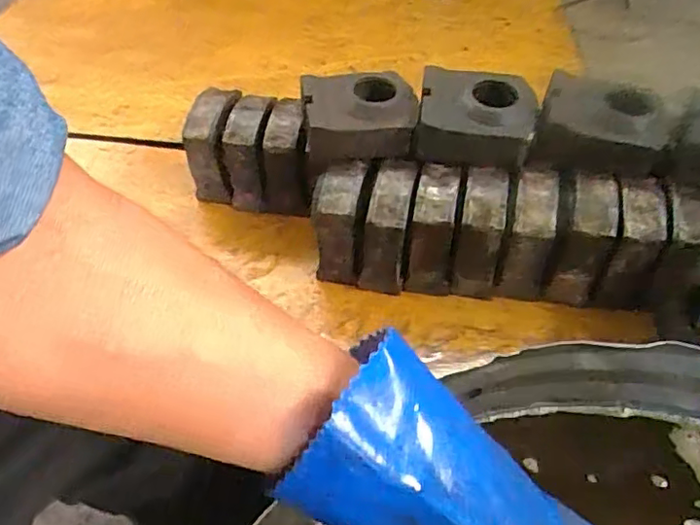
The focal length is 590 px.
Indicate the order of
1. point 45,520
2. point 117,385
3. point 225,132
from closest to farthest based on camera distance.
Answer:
point 117,385 → point 45,520 → point 225,132

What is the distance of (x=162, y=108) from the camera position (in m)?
1.510

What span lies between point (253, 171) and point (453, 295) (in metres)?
0.420

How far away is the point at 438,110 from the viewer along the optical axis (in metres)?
0.921

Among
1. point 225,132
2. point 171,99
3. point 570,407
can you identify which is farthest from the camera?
point 171,99

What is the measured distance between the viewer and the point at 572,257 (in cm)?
90.2

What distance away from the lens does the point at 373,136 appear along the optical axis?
0.936 meters

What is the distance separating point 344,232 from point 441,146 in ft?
0.673

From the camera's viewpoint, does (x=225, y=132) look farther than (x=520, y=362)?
Yes

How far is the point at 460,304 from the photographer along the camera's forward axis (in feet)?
3.301

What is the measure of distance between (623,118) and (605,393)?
0.612m

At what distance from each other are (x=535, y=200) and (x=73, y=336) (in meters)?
0.792

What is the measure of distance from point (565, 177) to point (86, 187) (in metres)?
0.833

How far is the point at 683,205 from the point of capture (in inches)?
34.27

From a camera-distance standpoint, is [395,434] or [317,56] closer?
[395,434]

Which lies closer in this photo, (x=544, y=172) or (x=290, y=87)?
(x=544, y=172)

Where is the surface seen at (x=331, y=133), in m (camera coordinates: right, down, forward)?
(-0.030, -0.206, 0.945)

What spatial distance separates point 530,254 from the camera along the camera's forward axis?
91.2 centimetres

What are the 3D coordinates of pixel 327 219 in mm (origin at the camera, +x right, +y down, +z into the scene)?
(-36, -68, 934)

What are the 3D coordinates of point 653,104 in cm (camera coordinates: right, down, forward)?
(47.2, -24.5, 91.7)

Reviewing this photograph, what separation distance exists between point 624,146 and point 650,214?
0.122 meters

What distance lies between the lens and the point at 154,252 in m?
0.234

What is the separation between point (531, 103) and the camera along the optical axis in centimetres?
95.1
